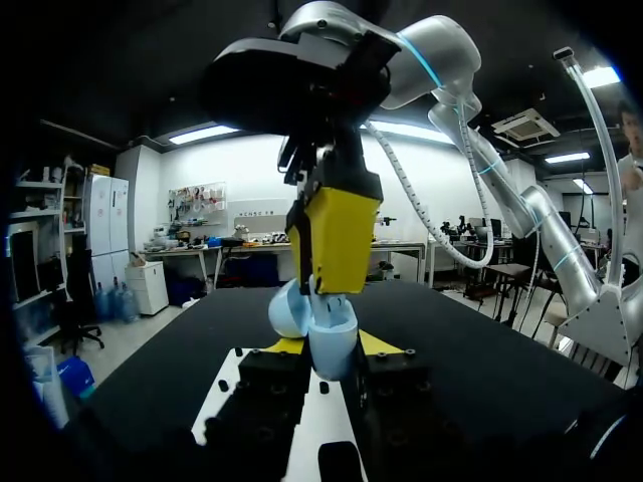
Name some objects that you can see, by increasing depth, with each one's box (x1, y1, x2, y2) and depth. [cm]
1. computer monitor: [474, 226, 486, 242]; 233.3 cm
2. workbench: [143, 241, 426, 289]; 245.7 cm
3. workbench: [427, 237, 512, 288]; 246.4 cm
4. computer monitor: [490, 219, 501, 238]; 300.3 cm

